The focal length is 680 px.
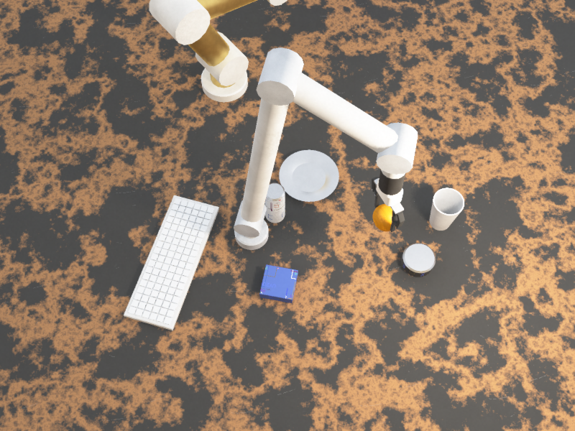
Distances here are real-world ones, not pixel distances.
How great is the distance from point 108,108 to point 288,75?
998mm

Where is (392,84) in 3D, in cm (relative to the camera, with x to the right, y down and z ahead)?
(31.7, -39.5, 205.8)

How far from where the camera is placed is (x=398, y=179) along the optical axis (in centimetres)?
137.3

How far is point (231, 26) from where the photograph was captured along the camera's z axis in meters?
2.159

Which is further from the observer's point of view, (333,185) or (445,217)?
(333,185)

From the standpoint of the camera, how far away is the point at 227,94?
199.5 cm

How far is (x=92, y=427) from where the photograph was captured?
5.253 ft

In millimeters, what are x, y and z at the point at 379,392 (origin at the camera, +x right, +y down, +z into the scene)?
(220, 425, 1640)

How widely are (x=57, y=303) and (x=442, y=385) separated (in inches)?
38.64

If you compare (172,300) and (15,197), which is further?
(15,197)

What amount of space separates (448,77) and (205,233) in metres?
0.882

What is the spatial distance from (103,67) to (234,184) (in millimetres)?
582

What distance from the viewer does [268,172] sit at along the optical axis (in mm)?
1472

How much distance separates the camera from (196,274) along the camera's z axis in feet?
5.827

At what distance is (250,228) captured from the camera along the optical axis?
1.701 meters

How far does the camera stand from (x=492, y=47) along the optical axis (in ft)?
6.967

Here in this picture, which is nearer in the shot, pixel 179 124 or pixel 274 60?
pixel 274 60
